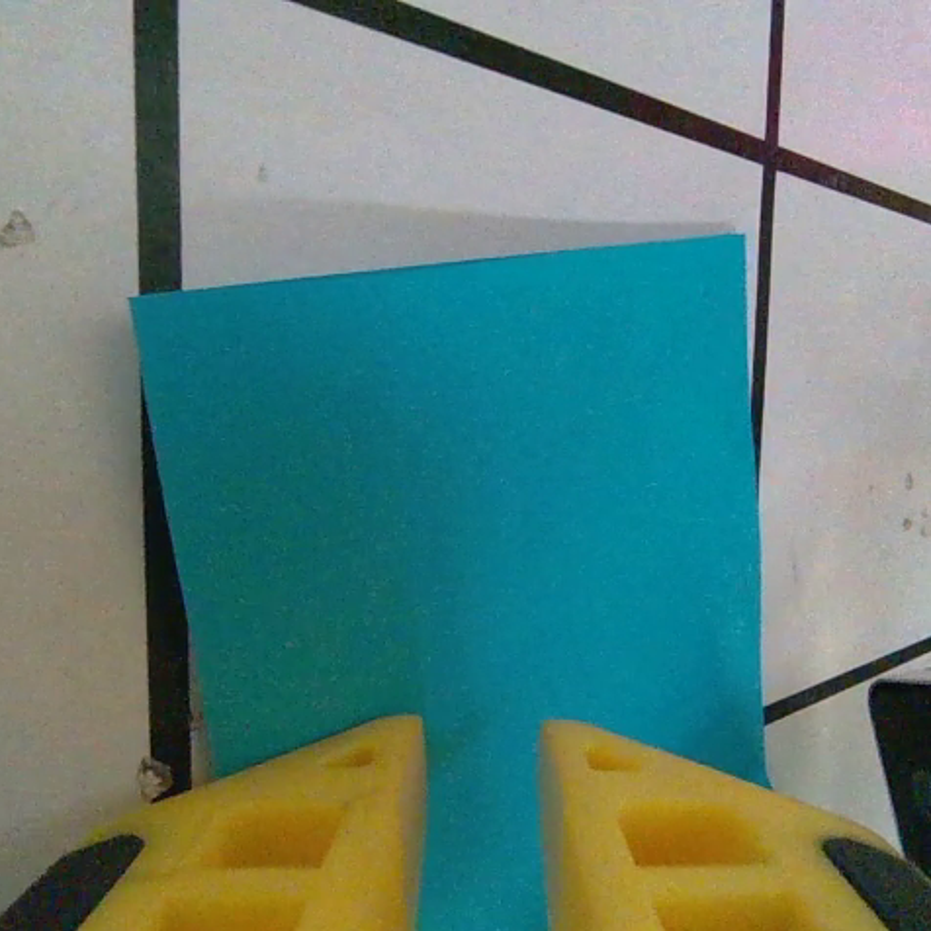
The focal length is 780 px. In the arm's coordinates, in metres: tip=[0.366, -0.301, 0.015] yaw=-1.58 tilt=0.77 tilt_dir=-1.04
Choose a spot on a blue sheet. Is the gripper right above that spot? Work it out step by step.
Blue sheet: pixel (458, 484)
Where the gripper would land: (457, 745)
Error right in the picture ≈ 0.000 m
Error up in the picture ≈ 0.033 m
Picture right, in the arm's axes = (cos(yaw), sin(yaw)) = (cos(-1.58), sin(-1.58)) = (-0.009, -1.000)
Picture up, in the arm's axes = (-sin(yaw), cos(yaw)) = (1.000, -0.009)
Move = error right × picture right + error up × picture up = 0.000 × (-0.009, -1.000) + 0.033 × (1.000, -0.009) = (0.033, 0.000) m
Goal = tip + move = (0.366, -0.301) + (0.033, 0.000) = (0.399, -0.301) m
Distance to move = √(0.033² + 0.000²) = 0.033 m
Lined up (within 0.02 m)? 0.033 ≥ 0.02, so no
